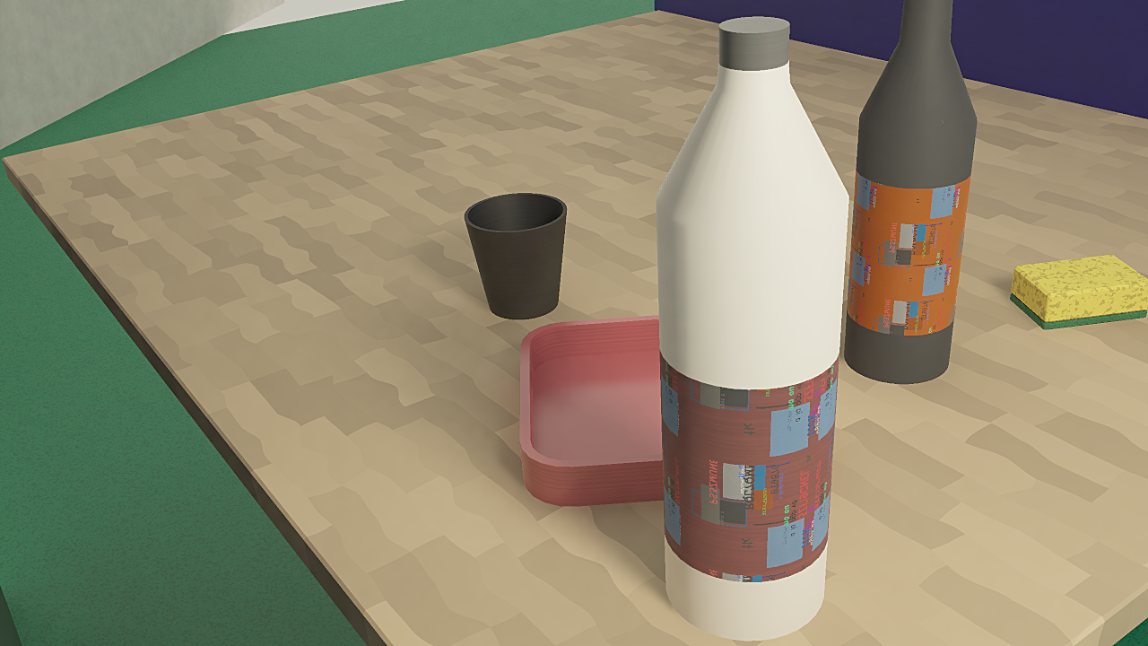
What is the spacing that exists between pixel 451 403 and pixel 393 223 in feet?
1.196

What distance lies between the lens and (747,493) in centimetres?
53.0

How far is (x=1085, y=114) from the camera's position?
128.8cm

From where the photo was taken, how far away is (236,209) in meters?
1.178

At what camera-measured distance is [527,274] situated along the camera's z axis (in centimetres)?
88.6

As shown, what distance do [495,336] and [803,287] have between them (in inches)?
17.30

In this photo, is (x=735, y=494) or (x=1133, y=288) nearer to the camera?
(x=735, y=494)

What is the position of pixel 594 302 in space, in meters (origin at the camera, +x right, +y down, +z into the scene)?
(0.017, -0.017, 0.931)

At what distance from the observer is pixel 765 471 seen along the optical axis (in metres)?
0.523

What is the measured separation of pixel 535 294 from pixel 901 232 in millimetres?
303

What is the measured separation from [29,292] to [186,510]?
108.8 cm

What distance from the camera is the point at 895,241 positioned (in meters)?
0.740

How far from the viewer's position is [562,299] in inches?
37.04

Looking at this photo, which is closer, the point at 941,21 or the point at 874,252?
the point at 941,21

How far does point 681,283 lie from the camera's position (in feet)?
1.627

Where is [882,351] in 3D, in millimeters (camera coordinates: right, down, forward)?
(221, 20, 781)

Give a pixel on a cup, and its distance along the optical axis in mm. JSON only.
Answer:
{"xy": [518, 256], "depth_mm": 874}

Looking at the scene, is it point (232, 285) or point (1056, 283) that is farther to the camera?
point (232, 285)
